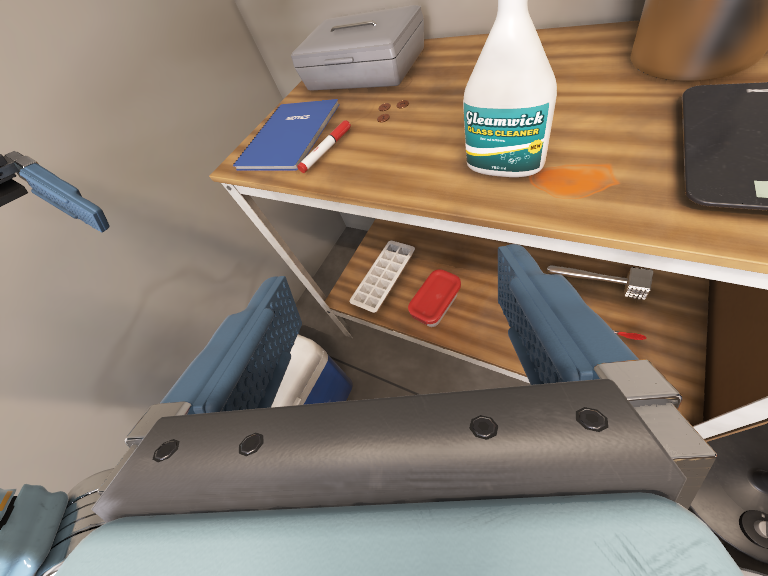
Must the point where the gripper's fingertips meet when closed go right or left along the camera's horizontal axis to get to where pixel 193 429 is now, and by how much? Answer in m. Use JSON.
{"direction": "left", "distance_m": 0.043}

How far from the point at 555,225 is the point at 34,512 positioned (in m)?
0.68

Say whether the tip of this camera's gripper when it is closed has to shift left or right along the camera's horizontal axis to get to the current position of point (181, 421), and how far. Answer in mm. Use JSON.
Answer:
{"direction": "left", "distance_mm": 47}

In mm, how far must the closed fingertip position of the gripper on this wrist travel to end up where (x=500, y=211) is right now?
326

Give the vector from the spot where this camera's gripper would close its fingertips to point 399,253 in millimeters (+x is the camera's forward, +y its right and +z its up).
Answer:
(962, 49, 117)

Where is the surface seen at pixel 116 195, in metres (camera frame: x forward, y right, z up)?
(0.788, -0.639, 0.221)

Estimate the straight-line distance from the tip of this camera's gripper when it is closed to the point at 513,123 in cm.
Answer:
33.9

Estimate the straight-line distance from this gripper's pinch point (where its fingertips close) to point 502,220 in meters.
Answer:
0.32

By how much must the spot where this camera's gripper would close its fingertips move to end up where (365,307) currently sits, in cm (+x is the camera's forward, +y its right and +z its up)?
(86.3, -6.1, -6.0)

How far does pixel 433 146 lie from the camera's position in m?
0.54

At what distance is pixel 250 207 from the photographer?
0.73 metres

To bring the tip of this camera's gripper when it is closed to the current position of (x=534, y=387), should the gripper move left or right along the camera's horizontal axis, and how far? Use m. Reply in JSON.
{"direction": "right", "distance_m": 0.025}

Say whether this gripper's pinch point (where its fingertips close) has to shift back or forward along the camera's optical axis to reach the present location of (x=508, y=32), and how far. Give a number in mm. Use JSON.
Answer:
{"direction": "forward", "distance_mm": 174}

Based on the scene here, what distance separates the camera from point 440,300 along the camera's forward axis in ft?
3.04

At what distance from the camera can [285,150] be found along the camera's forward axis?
0.63 m

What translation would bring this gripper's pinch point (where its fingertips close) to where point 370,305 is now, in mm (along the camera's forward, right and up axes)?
(897, -47, -56)

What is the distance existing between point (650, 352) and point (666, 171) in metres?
0.56

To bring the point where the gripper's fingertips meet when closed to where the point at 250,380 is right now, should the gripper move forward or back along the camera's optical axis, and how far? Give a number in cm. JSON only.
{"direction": "back", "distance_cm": 4.2}

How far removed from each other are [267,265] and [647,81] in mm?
1153

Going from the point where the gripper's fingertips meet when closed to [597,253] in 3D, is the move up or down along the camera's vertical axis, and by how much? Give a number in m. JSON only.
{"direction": "up", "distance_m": 0.042}
